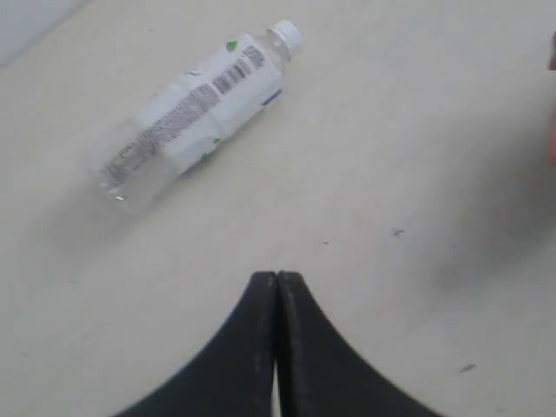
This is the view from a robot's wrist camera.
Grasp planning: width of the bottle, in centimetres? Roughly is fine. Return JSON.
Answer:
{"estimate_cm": 6}
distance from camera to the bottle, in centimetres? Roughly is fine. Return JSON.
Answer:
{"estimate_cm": 33}
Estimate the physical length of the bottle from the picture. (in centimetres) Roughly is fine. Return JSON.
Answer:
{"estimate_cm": 21}
